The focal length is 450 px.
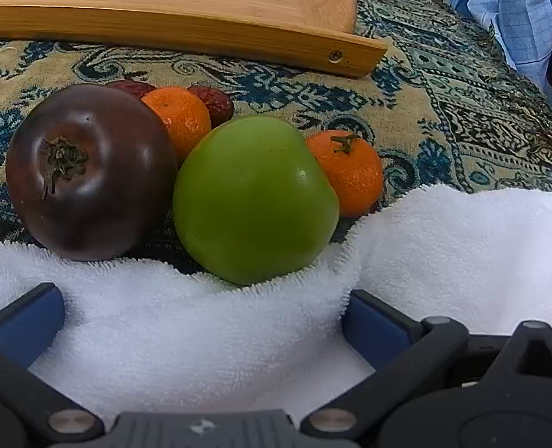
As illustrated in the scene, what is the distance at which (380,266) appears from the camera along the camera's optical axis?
0.526ft

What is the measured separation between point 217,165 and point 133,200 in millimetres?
30

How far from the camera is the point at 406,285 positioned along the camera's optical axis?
15.3 centimetres

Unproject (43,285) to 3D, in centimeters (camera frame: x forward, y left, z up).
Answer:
(12.9, 7.4, -2.1)

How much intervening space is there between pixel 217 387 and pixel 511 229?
13.3 centimetres

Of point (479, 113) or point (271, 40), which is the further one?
point (479, 113)

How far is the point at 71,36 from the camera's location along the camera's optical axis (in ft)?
0.776

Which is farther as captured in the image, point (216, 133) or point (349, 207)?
point (349, 207)

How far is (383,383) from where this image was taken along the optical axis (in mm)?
72

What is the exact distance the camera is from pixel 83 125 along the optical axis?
0.447ft

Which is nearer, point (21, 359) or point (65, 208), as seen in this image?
point (21, 359)

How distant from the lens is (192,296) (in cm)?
14.2

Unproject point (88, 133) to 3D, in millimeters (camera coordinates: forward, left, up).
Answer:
(136, 61, 30)

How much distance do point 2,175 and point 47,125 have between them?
56 millimetres

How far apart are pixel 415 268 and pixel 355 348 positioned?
0.119ft

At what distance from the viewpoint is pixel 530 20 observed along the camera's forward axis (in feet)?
1.589

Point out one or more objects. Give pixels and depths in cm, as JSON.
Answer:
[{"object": "green tomato", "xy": [255, 199], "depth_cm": 13.7}, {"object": "purple tomato", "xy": [90, 172], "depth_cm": 13.5}]

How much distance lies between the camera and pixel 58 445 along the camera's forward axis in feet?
0.162
